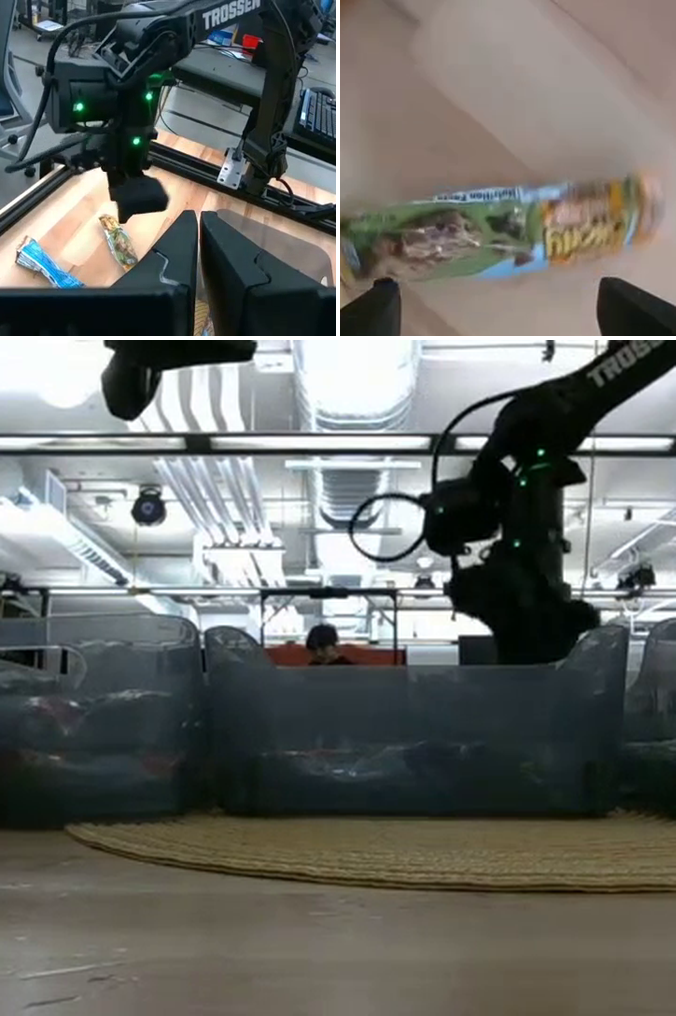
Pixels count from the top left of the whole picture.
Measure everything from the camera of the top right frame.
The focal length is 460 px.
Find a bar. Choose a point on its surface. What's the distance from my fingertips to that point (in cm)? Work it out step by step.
Where the fingertips would meet: at (510, 302), depth ≈ 10.9 cm
Bar: at (497, 235), depth ≈ 16.5 cm
Ahead = object depth - fingertip depth = 16.5 - 10.9 = 5.6 cm
Right of the fingertips ≈ 0.1 cm
Down from the fingertips ≈ -1.4 cm
Straight-line distance = √(ahead² + right² + down²) = √(5.6² + 0.1² + (-1.4)²) = 5.8 cm
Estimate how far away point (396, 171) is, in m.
0.183
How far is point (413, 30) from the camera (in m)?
0.165
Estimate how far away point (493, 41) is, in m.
0.165
